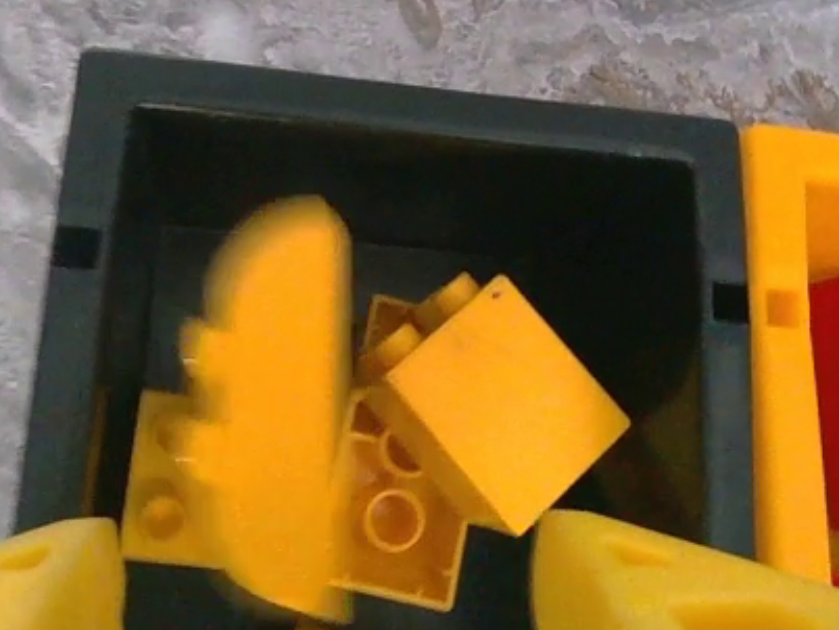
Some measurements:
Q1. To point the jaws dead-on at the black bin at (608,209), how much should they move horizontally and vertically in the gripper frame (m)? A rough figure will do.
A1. Right 0.06 metres / up 0.01 metres.

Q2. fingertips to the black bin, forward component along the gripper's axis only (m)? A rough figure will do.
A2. 0.09 metres.

